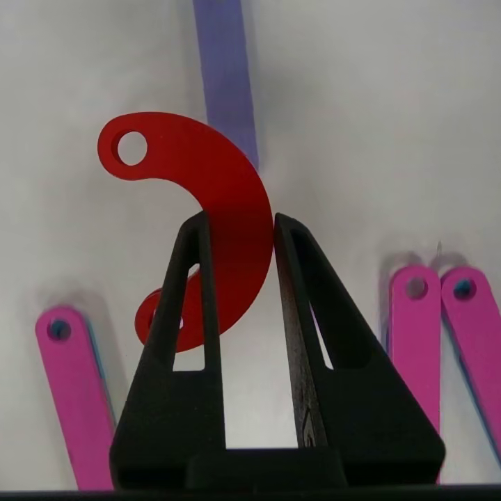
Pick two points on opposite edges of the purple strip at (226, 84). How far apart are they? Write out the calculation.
Actual size: about 1.8 cm
Endpoints: (203, 87), (250, 81)
Size in pixels = sqrt((250 - 203)^2 + (87 - 81)^2) = 47 px
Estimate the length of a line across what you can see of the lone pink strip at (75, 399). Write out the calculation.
Actual size: about 2.2 cm
Endpoints: (55, 405), (107, 391)
Size in pixels = sqrt((107 - 55)^2 + (405 - 391)^2) = 54 px
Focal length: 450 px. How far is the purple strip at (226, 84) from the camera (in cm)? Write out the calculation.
Distance = focal length * actual size / size in pixels = 450 * 1.8 / 47 = 17.2 cm
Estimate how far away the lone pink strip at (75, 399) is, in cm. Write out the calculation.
Distance = focal length * actual size / size in pixels = 450 * 2.2 / 54 = 18.3 cm
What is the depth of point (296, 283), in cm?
9.9
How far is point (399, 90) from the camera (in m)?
0.180
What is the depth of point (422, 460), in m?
0.064
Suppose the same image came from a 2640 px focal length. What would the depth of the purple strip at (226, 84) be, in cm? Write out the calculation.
Distance = focal length * actual size / size in pixels = 2640 * 1.8 / 47 = 101.1 cm
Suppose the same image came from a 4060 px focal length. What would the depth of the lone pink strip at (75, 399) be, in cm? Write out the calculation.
Distance = focal length * actual size / size in pixels = 4060 * 2.2 / 54 = 165.4 cm
